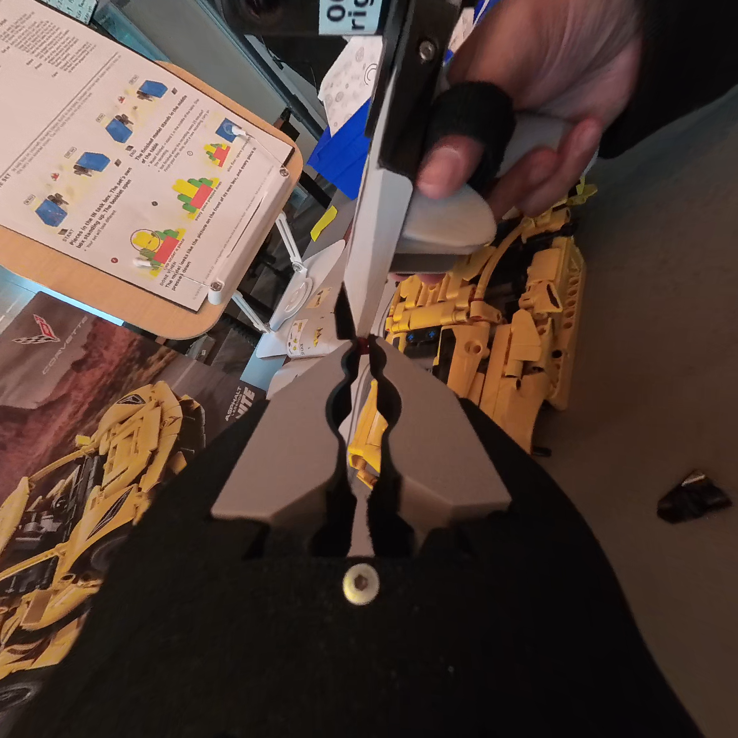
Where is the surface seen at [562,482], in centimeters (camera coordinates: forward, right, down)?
(15.6, 9.8, 5.8)

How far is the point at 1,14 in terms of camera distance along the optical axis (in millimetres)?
370

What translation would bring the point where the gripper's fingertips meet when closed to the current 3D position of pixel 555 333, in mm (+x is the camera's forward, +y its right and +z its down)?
(16, 102, -5)

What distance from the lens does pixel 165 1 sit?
10.514 feet

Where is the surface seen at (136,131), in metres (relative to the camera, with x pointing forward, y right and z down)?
(0.384, -0.289, -0.295)

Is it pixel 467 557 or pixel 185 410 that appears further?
pixel 185 410

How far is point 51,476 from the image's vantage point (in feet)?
0.969

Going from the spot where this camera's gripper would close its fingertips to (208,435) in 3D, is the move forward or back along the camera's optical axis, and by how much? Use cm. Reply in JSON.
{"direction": "forward", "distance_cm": 24.0}

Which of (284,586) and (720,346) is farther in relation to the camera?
(720,346)

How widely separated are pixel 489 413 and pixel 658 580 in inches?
3.38

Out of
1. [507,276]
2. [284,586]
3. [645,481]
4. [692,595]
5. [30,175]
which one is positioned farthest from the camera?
[30,175]

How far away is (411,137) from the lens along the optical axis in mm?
113

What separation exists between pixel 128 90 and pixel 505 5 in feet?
1.636

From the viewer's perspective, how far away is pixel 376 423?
0.197m

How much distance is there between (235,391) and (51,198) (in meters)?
0.289

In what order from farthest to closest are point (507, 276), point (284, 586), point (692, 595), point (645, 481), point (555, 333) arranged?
point (507, 276), point (555, 333), point (645, 481), point (692, 595), point (284, 586)

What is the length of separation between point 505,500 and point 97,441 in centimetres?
40.6

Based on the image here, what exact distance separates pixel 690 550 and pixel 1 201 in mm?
607

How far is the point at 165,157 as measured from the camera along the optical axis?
1.281ft

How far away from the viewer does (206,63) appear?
3456mm

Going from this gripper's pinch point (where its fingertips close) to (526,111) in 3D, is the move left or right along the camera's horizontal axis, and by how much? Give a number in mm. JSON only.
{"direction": "right", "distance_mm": 74}

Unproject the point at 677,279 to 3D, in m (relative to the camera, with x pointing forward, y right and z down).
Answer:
(0.162, 0.161, -0.047)

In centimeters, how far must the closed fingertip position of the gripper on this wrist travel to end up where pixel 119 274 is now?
36.1

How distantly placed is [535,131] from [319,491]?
0.609ft

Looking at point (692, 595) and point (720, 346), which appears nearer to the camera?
point (692, 595)

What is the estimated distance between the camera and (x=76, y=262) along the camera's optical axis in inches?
13.46

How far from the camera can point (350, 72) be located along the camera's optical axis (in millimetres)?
520
